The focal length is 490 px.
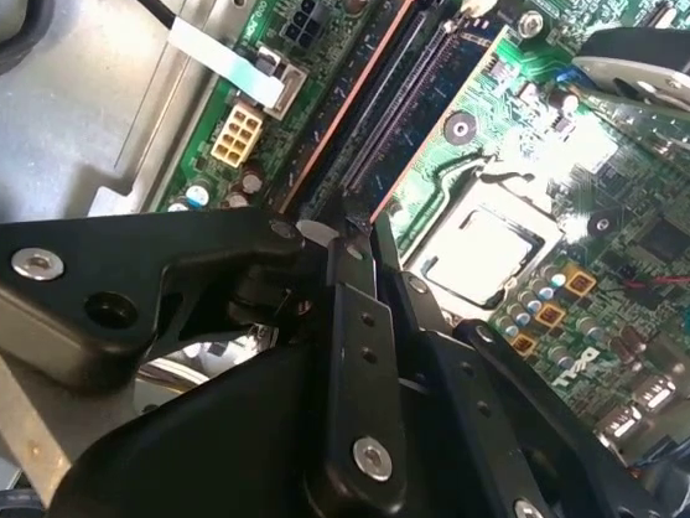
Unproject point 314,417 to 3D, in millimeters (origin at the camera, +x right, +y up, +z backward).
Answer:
(-5, -23, -73)

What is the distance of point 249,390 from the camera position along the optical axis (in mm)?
75

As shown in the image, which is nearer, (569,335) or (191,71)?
(191,71)

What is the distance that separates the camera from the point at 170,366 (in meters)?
0.221

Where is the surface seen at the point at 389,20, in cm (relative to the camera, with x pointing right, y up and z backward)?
(1.2, 6.5, -13.3)

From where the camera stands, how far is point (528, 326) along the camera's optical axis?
218mm

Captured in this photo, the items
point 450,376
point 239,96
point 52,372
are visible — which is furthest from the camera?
point 239,96

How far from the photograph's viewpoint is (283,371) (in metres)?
0.082

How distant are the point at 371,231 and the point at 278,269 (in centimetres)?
4.1

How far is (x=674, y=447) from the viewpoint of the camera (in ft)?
0.642

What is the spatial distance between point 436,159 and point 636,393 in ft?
0.545

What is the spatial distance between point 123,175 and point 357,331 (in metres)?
0.140

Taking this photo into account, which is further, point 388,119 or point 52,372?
point 388,119

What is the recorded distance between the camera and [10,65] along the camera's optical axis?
0.165 meters

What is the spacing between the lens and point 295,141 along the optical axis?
0.551 ft

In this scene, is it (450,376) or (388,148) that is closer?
(450,376)

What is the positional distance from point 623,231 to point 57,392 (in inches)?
8.21

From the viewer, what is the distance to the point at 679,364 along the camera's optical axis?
230 mm

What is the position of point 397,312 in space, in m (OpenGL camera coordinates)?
(0.012, -0.013, -0.115)

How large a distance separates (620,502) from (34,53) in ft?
0.681

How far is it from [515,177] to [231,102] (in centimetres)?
10.8

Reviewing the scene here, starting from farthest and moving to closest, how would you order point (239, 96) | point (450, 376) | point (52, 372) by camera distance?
point (239, 96) > point (450, 376) > point (52, 372)

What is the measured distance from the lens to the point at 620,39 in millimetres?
127
